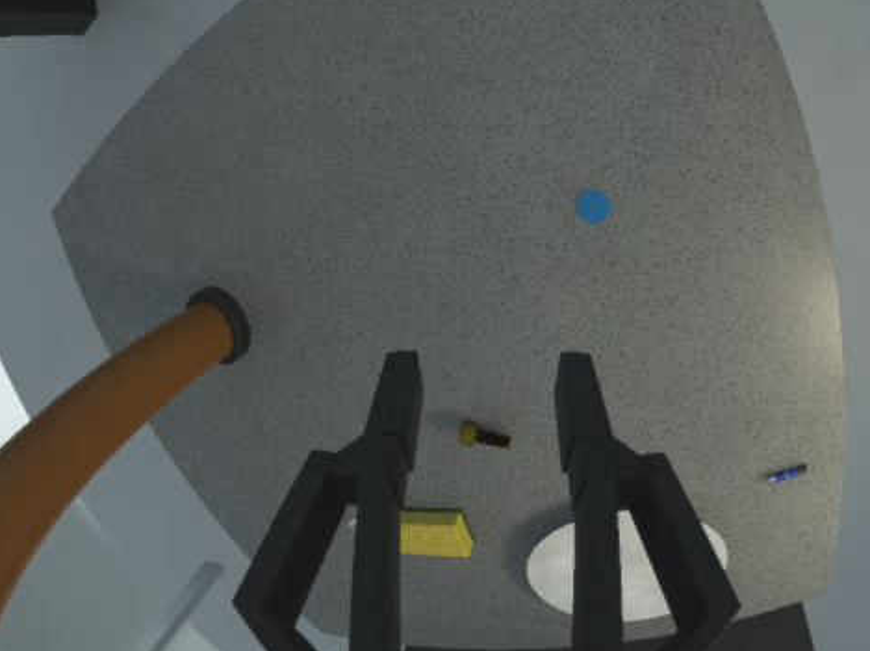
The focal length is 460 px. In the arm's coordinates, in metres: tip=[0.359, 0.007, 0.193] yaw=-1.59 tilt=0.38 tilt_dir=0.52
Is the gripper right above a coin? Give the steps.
Coin: at (594, 206)
Going straight down, the gripper lands at: (548, 226)
Gap right in the image ≈ 0.035 m
Gap up in the image ≈ 0.018 m
Image right, in the arm's axes = (cos(yaw), sin(yaw)) = (cos(-1.59), sin(-1.59)) = (-0.019, -1.000)
Image up, in the arm's axes = (-sin(yaw), cos(yaw)) = (1.000, -0.019)
Move = gap right × image right + gap up × image up = 0.035 × (-0.019, -1.000) + 0.018 × (1.000, -0.019) = (0.017, -0.035) m
Target = tip + move = (0.359, 0.007) + (0.017, -0.035) = (0.376, -0.028) m
Distance to move = √(0.017² + (-0.035)²) = 0.039 m
Lined up (within 0.02 m)? 0.039 ≥ 0.02, so no
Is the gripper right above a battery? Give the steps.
Battery: at (787, 473)
Going straight down, the gripper lands at: (548, 226)
Gap right in the image ≈ 0.263 m
Gap up in the image ≈ -0.229 m
Image right, in the arm's axes = (cos(yaw), sin(yaw)) = (cos(-1.59), sin(-1.59)) = (-0.019, -1.000)
Image up, in the arm's axes = (-sin(yaw), cos(yaw)) = (1.000, -0.019)
Move = gap right × image right + gap up × image up = 0.263 × (-0.019, -1.000) + (-0.229) × (1.000, -0.019) = (-0.234, -0.259) m
Target = tip + move = (0.359, 0.007) + (-0.234, -0.259) = (0.125, -0.252) m
Distance to move = √((-0.234)² + (-0.259)²) = 0.349 m
Lined up (within 0.02 m)? 0.349 ≥ 0.02, so no
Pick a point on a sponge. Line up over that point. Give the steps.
Sponge: at (435, 533)
Going straight down, the gripper lands at: (548, 226)
Gap right in the image ≈ -0.100 m
Gap up in the image ≈ -0.341 m
Image right, in the arm's axes = (cos(yaw), sin(yaw)) = (cos(-1.59), sin(-1.59)) = (-0.019, -1.000)
Image up, in the arm's axes = (-sin(yaw), cos(yaw)) = (1.000, -0.019)
Move = gap right × image right + gap up × image up = -0.100 × (-0.019, -1.000) + (-0.341) × (1.000, -0.019) = (-0.339, 0.106) m
Target = tip + move = (0.359, 0.007) + (-0.339, 0.106) = (0.020, 0.113) m
Distance to move = √((-0.339)² + 0.106²) = 0.355 m
Lined up to begin with (within 0.02 m)? 0.355 ≥ 0.02, so no
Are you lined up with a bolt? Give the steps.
Bolt: at (481, 434)
Going straight down, the gripper lands at: (548, 226)
Gap right in the image ≈ -0.050 m
Gap up in the image ≈ -0.195 m
Image right, in the arm's axes = (cos(yaw), sin(yaw)) = (cos(-1.59), sin(-1.59)) = (-0.019, -1.000)
Image up, in the arm's axes = (-sin(yaw), cos(yaw)) = (1.000, -0.019)
Move = gap right × image right + gap up × image up = -0.050 × (-0.019, -1.000) + (-0.195) × (1.000, -0.019) = (-0.194, 0.054) m
Target = tip + move = (0.359, 0.007) + (-0.194, 0.054) = (0.165, 0.061) m
Distance to move = √((-0.194)² + 0.054²) = 0.201 m
Lined up (within 0.02 m)? 0.201 ≥ 0.02, so no
